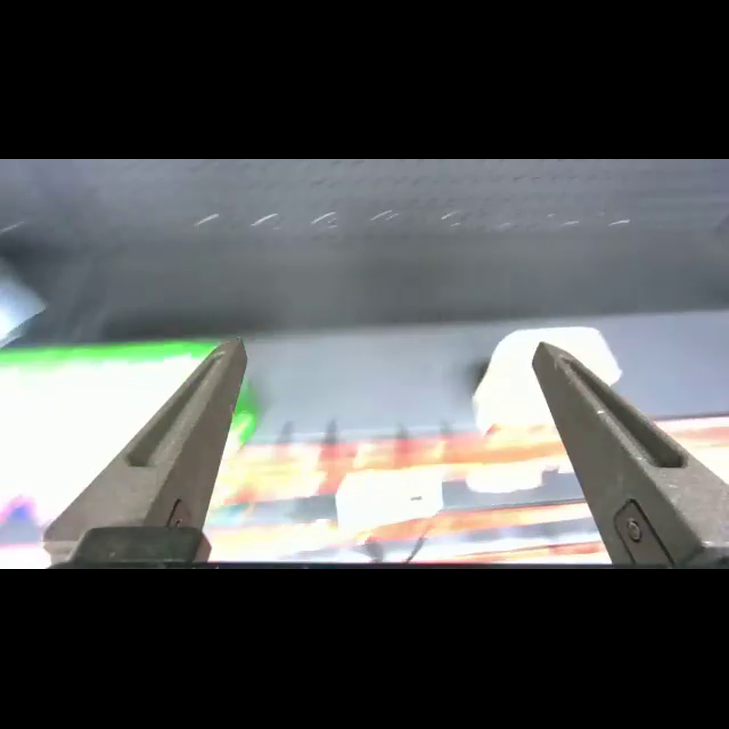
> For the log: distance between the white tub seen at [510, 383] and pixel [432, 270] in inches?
8.8 inches.
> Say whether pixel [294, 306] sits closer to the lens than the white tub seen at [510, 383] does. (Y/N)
N.
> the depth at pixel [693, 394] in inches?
15.3 inches.
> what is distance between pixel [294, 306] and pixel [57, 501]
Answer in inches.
11.6 inches.
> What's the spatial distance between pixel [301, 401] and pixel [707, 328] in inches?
18.9 inches.
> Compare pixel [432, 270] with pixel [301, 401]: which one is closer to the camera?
Pixel [301, 401].
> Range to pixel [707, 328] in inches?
17.4 inches.
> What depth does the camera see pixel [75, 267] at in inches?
18.7 inches.
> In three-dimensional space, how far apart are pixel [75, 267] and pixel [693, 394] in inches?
28.7 inches.
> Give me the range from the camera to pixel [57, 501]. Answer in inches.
13.3 inches.
